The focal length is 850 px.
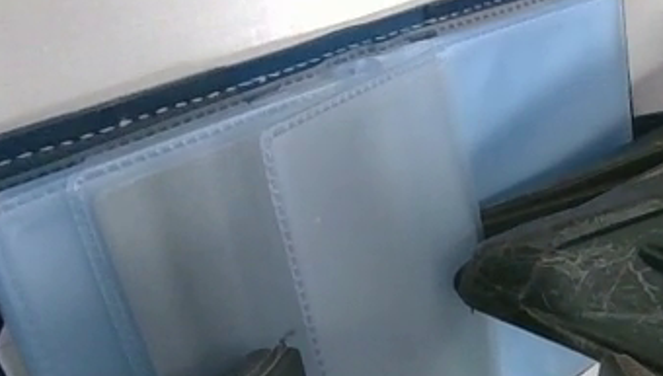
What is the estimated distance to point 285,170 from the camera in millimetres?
148

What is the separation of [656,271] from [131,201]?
94 mm

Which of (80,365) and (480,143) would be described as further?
(480,143)

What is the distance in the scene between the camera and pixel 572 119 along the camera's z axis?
188 mm

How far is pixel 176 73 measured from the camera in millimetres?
145

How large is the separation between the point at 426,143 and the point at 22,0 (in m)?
0.072

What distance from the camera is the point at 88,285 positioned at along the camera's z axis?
0.443 feet

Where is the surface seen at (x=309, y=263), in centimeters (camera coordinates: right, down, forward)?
(-0.3, 1.4, 15.4)

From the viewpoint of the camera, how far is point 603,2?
18.6 cm

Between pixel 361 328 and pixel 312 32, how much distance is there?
5.5 centimetres

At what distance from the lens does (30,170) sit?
0.132 m

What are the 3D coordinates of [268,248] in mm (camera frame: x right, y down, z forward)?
(-10, 11, 150)

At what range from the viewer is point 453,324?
0.177m

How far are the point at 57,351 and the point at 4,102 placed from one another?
3.7 cm

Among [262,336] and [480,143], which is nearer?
[262,336]

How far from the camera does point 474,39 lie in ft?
0.557

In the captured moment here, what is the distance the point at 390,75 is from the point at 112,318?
0.065m

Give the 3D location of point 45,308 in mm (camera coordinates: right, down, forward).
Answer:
(-41, 18, 132)

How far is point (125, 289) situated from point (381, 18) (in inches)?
2.70

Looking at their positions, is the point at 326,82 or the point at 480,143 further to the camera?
the point at 480,143

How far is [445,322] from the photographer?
176 millimetres
